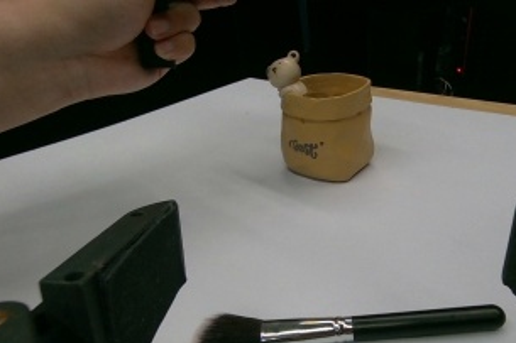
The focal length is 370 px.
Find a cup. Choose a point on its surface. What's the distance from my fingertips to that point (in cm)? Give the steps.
Where the fingertips would meet: at (339, 224), depth ≈ 11.2 cm
Cup: at (329, 127), depth ≈ 29.6 cm
Ahead = object depth - fingertip depth = 29.6 - 11.2 = 18.4 cm
Right of the fingertips ≈ 0.6 cm
Down from the fingertips ≈ -6.7 cm
Distance = √(ahead² + right² + down²) = √(18.4² + 0.6² + (-6.7)²) = 19.6 cm
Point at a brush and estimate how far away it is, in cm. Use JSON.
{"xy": [351, 328], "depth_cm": 17.9}
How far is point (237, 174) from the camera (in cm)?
35.9
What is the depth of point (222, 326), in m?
0.183
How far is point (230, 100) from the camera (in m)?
0.575
